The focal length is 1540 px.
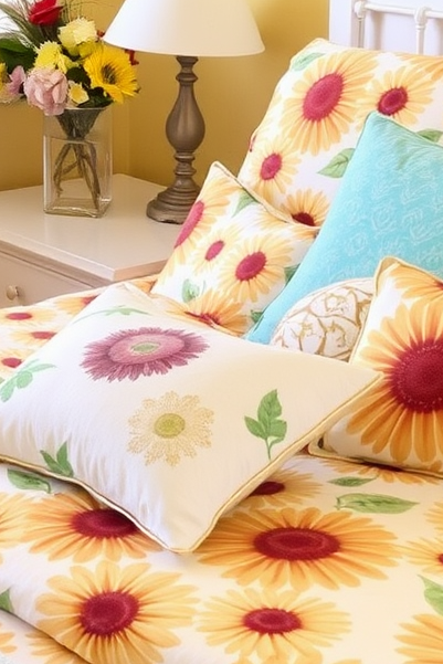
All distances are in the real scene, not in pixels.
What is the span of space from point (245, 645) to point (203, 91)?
7.76ft

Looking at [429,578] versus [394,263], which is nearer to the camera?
[429,578]

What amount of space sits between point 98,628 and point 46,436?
1.10 feet

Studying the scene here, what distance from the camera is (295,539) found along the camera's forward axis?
1739 mm

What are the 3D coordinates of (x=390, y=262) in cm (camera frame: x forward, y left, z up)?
(211, -23, 10)

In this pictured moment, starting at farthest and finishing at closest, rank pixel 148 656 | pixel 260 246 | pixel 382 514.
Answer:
1. pixel 260 246
2. pixel 382 514
3. pixel 148 656

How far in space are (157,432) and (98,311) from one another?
0.39m

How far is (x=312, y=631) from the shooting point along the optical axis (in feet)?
5.05

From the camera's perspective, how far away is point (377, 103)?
8.48 feet

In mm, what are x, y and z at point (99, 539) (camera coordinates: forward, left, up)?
(1743, 136, -229)

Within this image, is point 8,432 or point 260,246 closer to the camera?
point 8,432

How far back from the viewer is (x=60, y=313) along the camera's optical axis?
2603mm

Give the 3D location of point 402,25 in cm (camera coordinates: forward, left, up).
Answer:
(304, -36, 61)

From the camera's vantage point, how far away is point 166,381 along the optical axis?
1.84 metres

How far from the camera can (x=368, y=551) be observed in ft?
5.63

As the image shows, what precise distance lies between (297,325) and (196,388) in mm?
390

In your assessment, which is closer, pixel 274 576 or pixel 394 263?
pixel 274 576

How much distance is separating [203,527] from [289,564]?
0.10m

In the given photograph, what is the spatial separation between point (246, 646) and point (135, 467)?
0.31 metres

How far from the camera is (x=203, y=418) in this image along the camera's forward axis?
5.87ft

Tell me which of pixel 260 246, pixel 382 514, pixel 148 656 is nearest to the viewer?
pixel 148 656

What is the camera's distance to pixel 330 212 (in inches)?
93.2

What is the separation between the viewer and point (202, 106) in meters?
3.73
